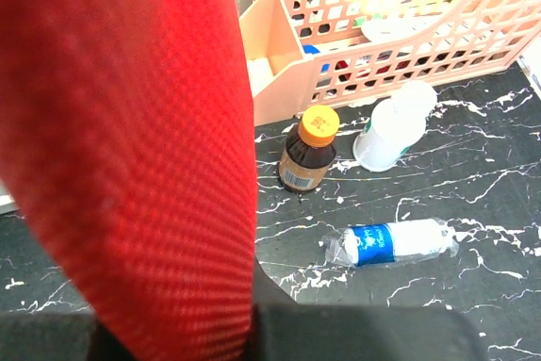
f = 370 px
Can I get the width of the orange cap located at [319, 123] in m?
0.03 meters.
What's the actual width across the white bottle located at [395, 127] in m?
0.05 meters.
I want the one farther from the camera, the red woven-fabric pouch located at [73, 88] or the blue label located at [376, 248].
The blue label.
